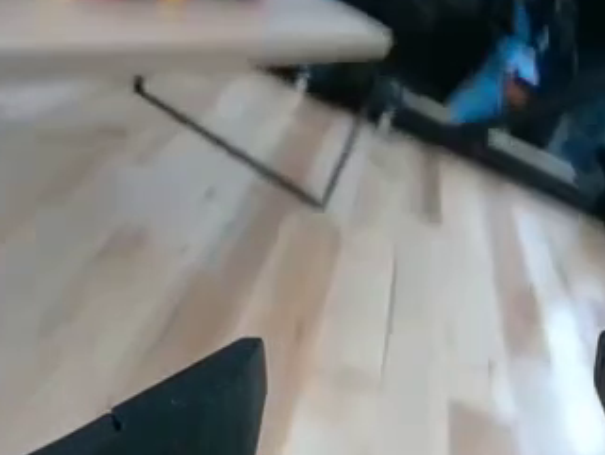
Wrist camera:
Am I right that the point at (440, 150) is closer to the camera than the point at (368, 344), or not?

No.

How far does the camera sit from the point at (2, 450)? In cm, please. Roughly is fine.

24 cm.

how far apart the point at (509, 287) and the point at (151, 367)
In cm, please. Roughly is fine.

32 cm.

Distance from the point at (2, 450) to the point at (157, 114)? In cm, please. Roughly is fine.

36 cm.

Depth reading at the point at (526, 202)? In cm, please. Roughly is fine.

71 cm.

